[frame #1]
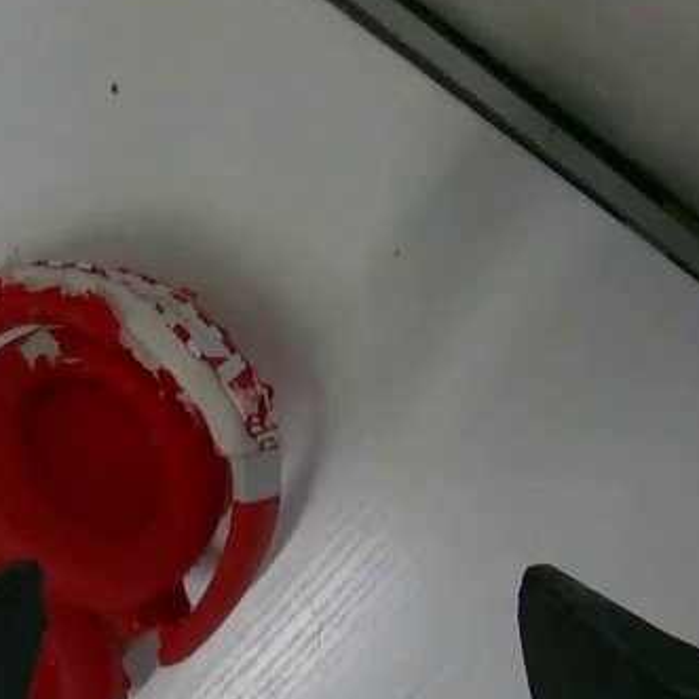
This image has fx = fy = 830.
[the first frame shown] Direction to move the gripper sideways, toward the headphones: left.
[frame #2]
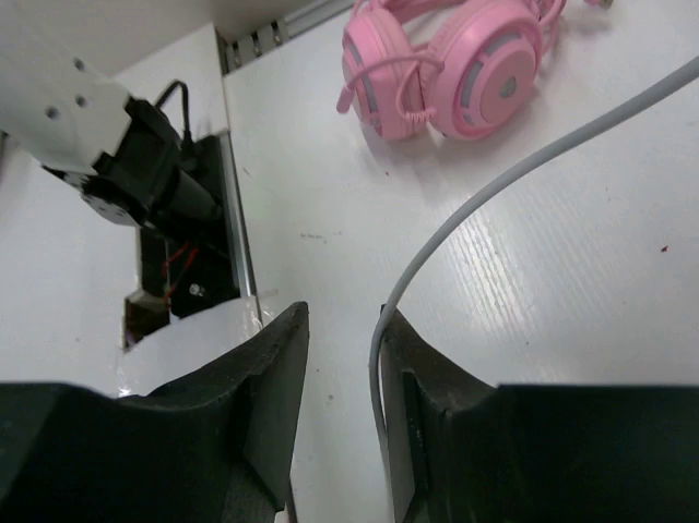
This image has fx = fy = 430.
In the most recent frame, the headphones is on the right.
